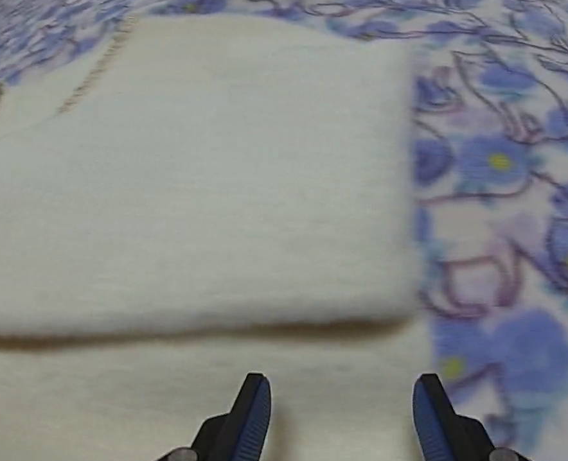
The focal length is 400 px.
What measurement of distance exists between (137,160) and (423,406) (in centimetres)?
19.8

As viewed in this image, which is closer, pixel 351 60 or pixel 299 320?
pixel 299 320

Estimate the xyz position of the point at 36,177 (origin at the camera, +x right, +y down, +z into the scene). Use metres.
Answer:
(-0.173, -0.042, 0.233)

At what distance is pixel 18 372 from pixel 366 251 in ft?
0.587

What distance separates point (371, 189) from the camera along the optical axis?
17.6 cm

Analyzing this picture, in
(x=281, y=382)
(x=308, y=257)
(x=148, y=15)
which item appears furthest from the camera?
(x=148, y=15)

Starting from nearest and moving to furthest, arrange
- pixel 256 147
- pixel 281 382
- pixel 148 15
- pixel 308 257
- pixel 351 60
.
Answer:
1. pixel 281 382
2. pixel 308 257
3. pixel 256 147
4. pixel 351 60
5. pixel 148 15

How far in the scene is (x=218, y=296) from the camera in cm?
15.7

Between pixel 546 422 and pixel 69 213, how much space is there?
0.267 metres

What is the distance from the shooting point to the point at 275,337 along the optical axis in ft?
0.475

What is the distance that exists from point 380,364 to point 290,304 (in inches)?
1.63

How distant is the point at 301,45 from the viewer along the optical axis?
26.1 centimetres

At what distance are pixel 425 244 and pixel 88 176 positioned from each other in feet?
0.649

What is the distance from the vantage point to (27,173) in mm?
238

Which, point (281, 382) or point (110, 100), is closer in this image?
point (281, 382)

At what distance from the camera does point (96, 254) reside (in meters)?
0.185

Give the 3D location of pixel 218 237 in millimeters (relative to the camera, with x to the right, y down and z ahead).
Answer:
(-29, 3, 175)

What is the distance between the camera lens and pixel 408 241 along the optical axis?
15.9 centimetres

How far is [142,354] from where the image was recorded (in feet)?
0.495

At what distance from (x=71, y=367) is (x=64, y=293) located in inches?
1.56

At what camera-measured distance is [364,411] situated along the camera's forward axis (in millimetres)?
132

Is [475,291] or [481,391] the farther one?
[475,291]

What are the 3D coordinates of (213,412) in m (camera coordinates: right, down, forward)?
(-0.029, 0.068, 0.138)
